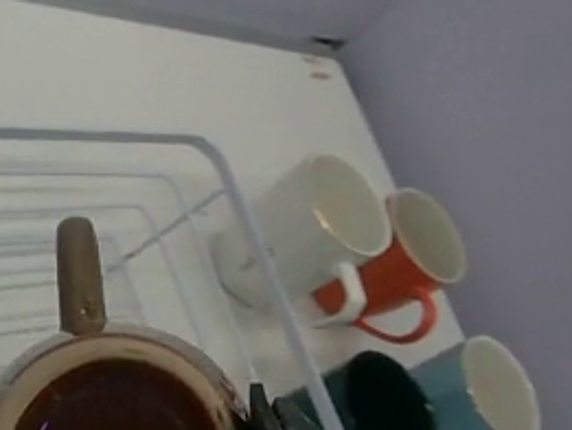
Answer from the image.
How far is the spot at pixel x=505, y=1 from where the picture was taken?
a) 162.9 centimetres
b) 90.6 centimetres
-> b)
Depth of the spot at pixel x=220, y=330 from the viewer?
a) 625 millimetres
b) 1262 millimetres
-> a)
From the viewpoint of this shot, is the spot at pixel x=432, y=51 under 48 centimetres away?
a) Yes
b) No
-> b)
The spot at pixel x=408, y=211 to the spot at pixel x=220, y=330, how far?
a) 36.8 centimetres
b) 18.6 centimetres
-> b)
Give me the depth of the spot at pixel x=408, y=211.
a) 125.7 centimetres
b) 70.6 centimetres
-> b)
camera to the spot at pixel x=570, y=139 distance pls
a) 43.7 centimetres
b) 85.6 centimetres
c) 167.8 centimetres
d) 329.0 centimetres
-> b)
